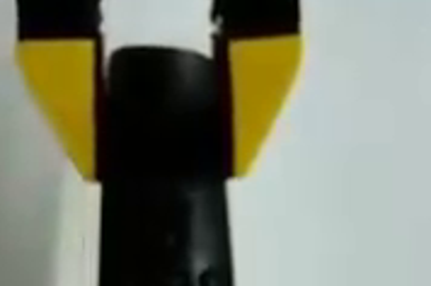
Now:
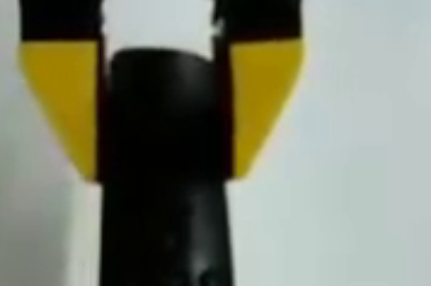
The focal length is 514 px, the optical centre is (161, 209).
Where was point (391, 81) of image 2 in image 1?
out of view
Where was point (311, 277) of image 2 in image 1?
[377, 281]
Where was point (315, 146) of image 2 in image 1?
[376, 160]
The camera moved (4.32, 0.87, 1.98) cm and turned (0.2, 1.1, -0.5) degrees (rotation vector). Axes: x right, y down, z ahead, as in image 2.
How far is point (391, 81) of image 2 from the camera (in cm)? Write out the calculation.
In image 1: out of view, so can't triangulate
Depth by eye ~ 36.0 cm
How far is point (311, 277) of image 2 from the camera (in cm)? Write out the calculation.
In image 1: (377, 281)
Lens distortion: too large to triangulate
Depth by eye ~ 27.7 cm
